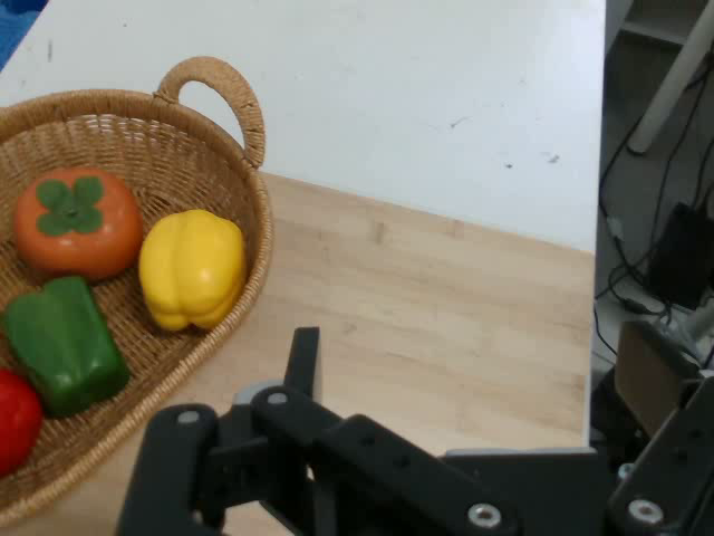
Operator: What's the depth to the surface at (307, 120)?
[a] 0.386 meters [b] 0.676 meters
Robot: b
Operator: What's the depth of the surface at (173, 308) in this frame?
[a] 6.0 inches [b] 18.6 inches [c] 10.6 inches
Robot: b
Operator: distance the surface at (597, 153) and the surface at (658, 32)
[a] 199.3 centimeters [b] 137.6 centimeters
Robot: b
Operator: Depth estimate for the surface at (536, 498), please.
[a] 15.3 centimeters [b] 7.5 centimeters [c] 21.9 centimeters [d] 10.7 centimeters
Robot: d
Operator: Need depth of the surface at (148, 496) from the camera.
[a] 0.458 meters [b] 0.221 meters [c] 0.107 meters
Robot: c
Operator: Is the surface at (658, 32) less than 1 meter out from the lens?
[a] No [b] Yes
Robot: a
